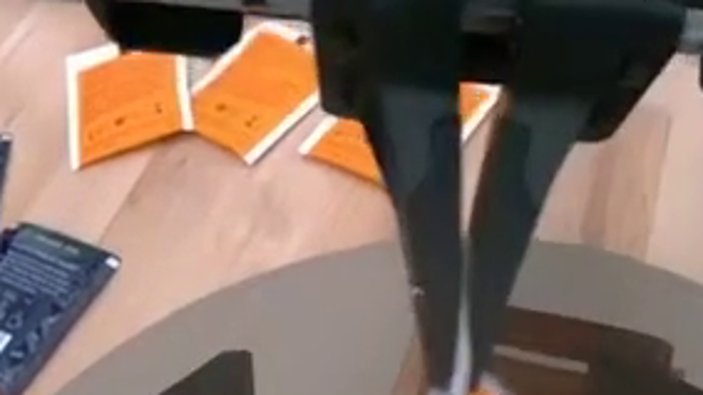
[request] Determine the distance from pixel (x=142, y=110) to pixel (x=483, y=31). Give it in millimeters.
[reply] 274 mm.
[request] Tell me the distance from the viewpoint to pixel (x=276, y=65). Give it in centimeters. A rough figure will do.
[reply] 42 cm.
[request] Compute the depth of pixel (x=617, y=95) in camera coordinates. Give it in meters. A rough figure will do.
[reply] 0.17 m.
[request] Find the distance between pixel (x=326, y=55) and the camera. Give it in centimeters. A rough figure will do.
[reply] 17 cm.
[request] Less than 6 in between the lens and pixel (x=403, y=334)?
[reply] No.
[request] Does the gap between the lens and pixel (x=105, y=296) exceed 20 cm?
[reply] Yes.
